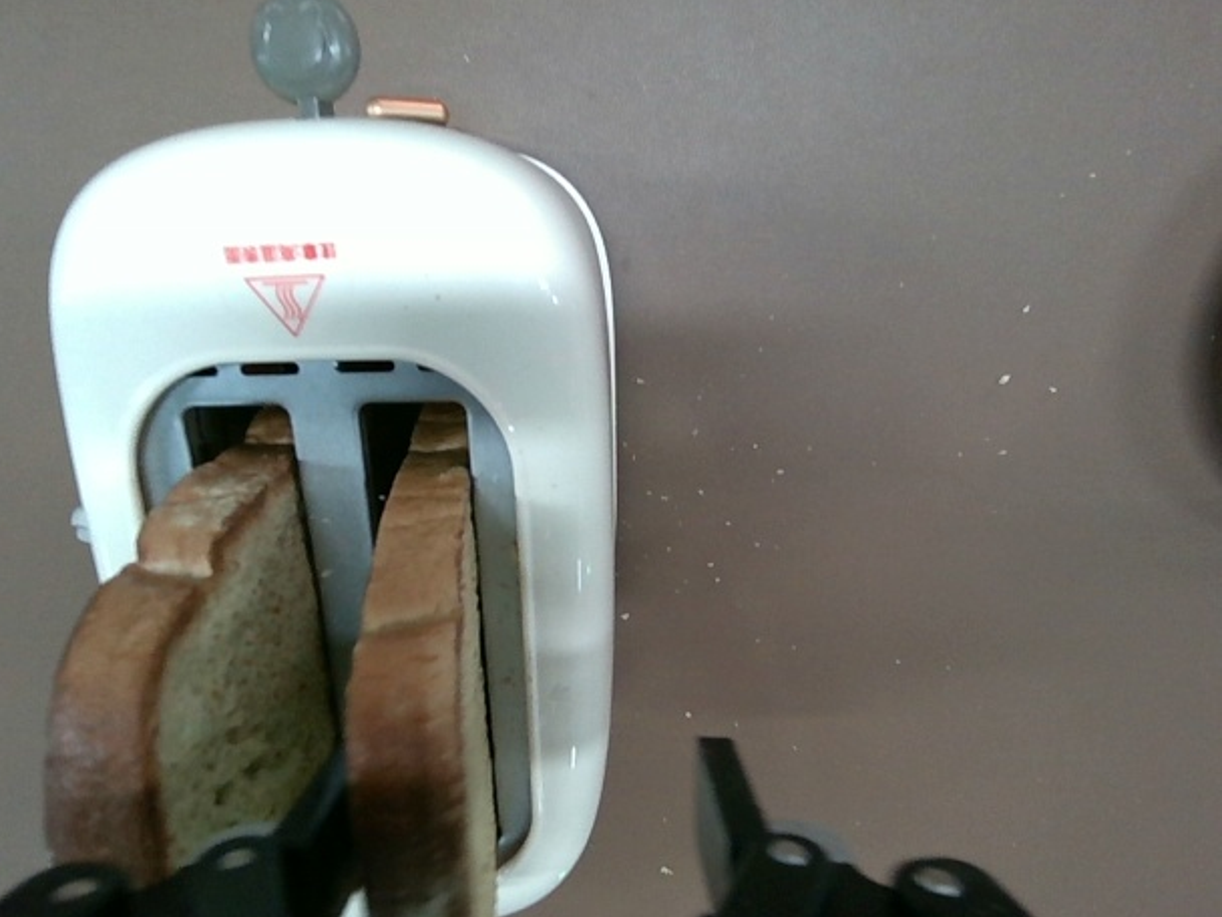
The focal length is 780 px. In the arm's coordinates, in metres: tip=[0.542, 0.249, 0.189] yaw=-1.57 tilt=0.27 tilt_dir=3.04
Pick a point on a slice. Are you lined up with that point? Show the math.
Slice: pixel (421, 769)
Where the gripper would land: (547, 676)
Gap right in the image ≈ -0.015 m
Gap up in the image ≈ 0.029 m (as if seen from straight overhead; perspective puts the point's pixel below the landing spot)
Image right, in the arm's axes = (cos(yaw), sin(yaw)) = (cos(-1.57), sin(-1.57)) = (0.001, -1.000)
Image up, in the arm's axes = (-sin(yaw), cos(yaw)) = (1.000, 0.001)
Move = gap right × image right + gap up × image up = -0.015 × (0.001, -1.000) + 0.029 × (1.000, 0.001) = (0.029, 0.015) m
New position = tip + move = (0.542, 0.249) + (0.029, 0.015) = (0.571, 0.264) m
Length of the move = √(0.029² + 0.015²) = 0.033 m
Lined up (within 0.02 m)? 0.033 ≥ 0.02, so no
